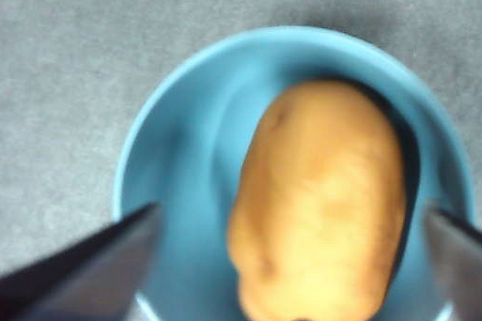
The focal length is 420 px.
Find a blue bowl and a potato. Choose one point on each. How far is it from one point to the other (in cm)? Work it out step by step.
Blue bowl: pixel (178, 188), depth ≈ 17.7 cm
Potato: pixel (318, 206), depth ≈ 13.4 cm
Gap across the image ≈ 5.7 cm
Depth gap = 17.7 - 13.4 = 4.3 cm
Straight-line distance = √(gap across the image² + depth gap²) = √(5.7² + 4.3²) = 7.1 cm
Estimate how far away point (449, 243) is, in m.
0.114
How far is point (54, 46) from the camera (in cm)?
21.4
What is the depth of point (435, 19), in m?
0.186
